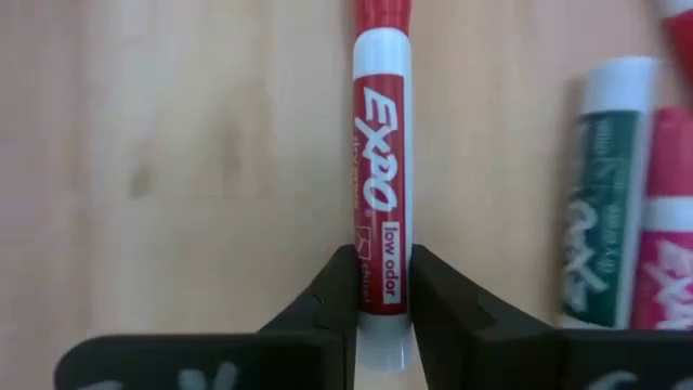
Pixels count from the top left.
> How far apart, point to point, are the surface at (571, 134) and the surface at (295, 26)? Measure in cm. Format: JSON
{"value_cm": 9.7}
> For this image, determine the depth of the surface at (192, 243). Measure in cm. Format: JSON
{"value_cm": 10.6}
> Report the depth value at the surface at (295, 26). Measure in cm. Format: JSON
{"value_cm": 10.8}
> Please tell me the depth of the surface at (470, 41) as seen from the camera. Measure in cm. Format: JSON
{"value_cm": 11.4}
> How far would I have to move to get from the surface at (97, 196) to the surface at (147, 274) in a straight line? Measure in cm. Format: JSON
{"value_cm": 2.7}
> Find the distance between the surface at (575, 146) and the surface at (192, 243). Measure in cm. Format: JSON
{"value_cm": 12.7}
